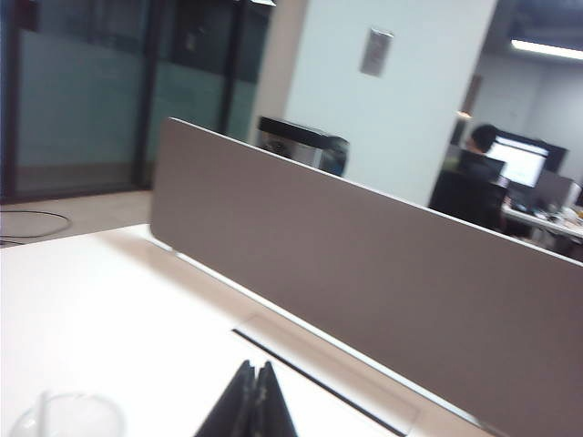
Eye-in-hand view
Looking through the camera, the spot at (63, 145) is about 319.2 cm away.
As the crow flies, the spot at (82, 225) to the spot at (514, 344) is 278.8 cm.
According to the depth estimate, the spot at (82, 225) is 280.6 cm from the camera.
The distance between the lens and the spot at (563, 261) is 62.8 cm.
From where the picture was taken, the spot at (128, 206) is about 334.5 cm away.
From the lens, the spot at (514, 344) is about 68.2 cm away.
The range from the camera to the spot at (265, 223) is 91.2 cm.
